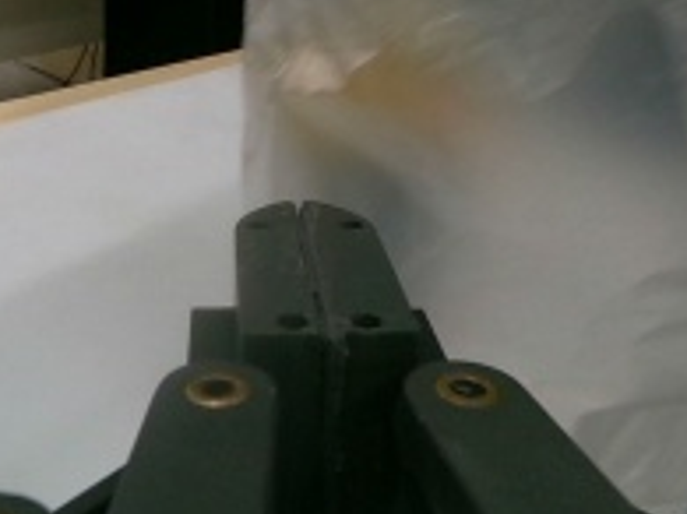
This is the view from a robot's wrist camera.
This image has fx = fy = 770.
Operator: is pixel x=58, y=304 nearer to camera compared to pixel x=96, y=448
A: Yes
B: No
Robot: B
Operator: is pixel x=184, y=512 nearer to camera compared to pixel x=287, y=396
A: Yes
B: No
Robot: A
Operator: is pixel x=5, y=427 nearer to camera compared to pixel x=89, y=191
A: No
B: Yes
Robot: B
